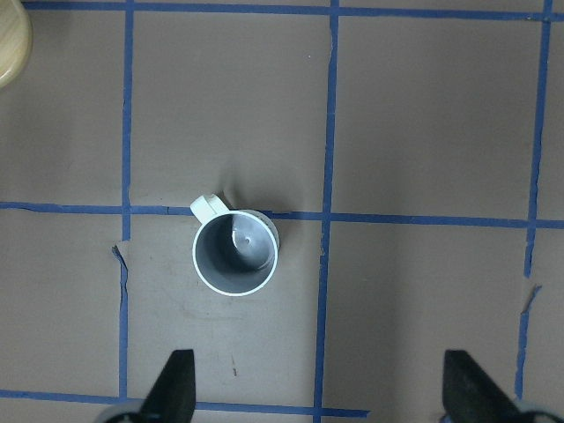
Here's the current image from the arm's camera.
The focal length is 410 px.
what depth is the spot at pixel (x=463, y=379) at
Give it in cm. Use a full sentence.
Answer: The estimated depth of the spot at pixel (x=463, y=379) from the camera is 12.9 centimetres.
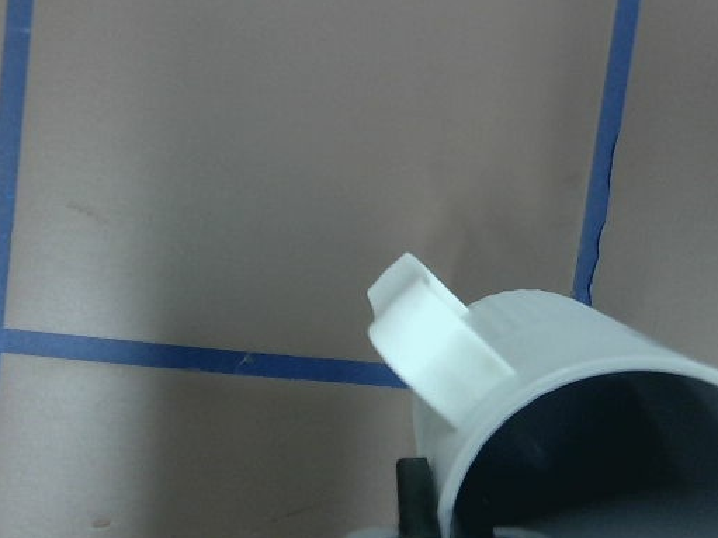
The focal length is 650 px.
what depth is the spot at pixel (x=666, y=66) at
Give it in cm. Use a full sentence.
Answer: The estimated depth of the spot at pixel (x=666, y=66) from the camera is 27.2 centimetres.
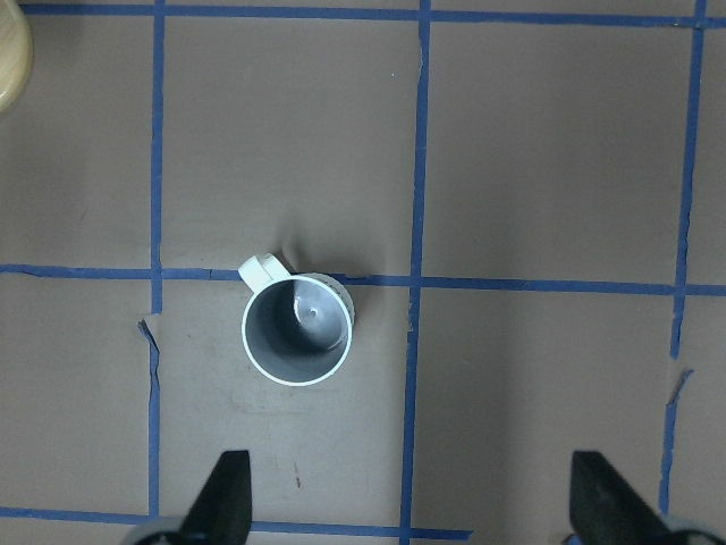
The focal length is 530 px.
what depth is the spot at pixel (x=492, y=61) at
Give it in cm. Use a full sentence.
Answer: The estimated depth of the spot at pixel (x=492, y=61) from the camera is 47.0 centimetres.
